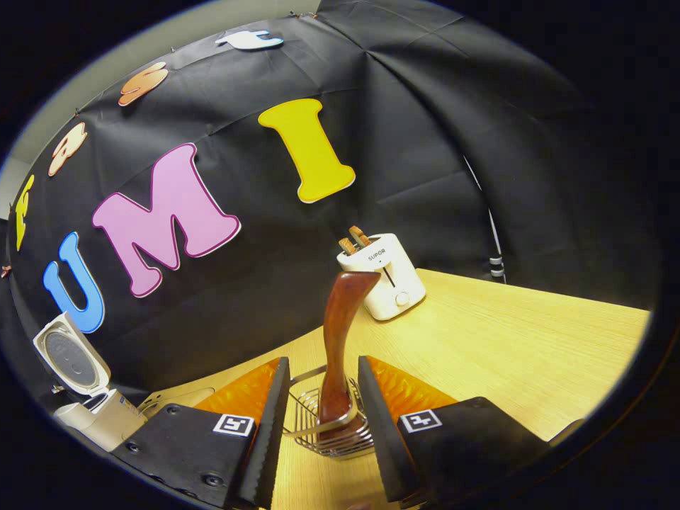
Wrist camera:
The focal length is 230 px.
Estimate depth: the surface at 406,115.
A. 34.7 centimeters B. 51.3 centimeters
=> B
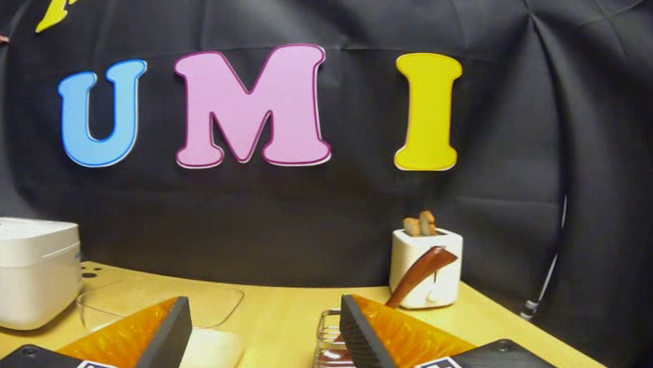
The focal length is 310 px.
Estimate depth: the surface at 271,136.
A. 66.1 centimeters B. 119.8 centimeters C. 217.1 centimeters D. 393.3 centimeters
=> A
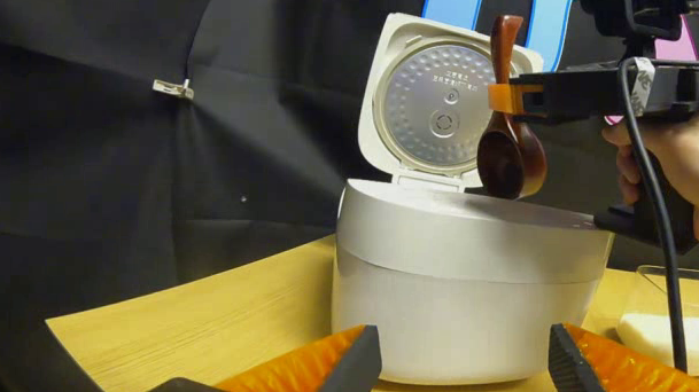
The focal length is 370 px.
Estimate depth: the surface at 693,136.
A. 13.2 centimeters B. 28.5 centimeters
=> A
